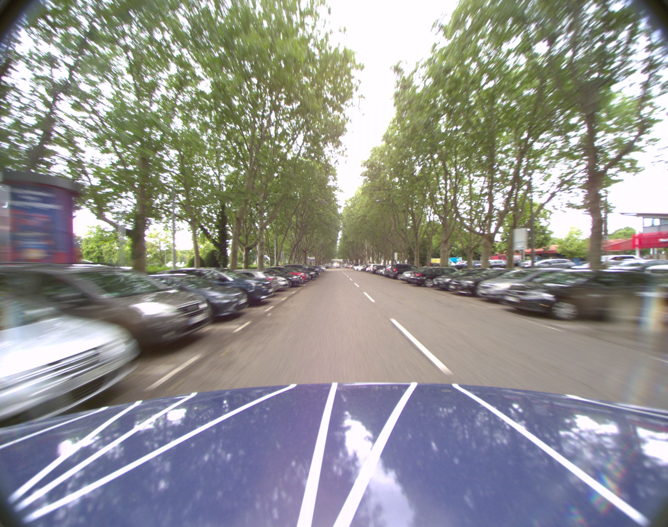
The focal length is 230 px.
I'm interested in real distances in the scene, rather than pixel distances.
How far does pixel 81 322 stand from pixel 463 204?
4626cm

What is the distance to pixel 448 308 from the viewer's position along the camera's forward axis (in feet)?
29.3

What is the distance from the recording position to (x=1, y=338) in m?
2.81

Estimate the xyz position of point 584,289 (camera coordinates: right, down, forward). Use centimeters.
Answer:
(679, 64, 639)

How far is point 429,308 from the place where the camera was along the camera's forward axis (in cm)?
895

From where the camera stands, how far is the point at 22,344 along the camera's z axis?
2622 millimetres

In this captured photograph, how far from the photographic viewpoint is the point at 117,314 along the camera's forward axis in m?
3.96

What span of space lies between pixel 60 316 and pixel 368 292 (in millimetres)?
11585

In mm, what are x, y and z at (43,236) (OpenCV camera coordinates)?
(-7728, -790, 6215)

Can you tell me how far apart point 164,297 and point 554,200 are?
31130mm

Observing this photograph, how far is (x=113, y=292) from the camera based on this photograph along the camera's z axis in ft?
18.2

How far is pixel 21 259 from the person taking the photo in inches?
236

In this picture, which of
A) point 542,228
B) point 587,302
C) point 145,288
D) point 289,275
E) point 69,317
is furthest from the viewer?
point 542,228

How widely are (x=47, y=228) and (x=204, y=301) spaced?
455 cm

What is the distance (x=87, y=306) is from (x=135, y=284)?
58.8 inches

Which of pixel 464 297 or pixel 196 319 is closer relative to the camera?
pixel 196 319

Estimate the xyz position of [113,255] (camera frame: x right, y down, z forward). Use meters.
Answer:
(-74.28, -3.58, 78.44)

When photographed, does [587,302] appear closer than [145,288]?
No

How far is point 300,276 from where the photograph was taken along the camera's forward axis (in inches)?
744

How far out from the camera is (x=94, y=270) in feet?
17.4

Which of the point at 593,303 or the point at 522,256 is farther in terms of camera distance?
the point at 522,256

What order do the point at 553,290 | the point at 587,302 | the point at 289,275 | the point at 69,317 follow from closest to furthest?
the point at 69,317 → the point at 587,302 → the point at 553,290 → the point at 289,275

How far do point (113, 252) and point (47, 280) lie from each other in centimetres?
10222
